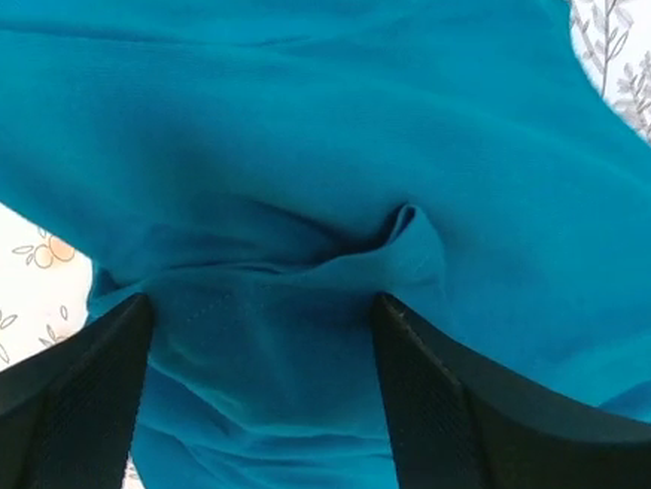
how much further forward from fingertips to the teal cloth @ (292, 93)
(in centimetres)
Around 2.8 centimeters
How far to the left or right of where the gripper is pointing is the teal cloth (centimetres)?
0.7 centimeters right
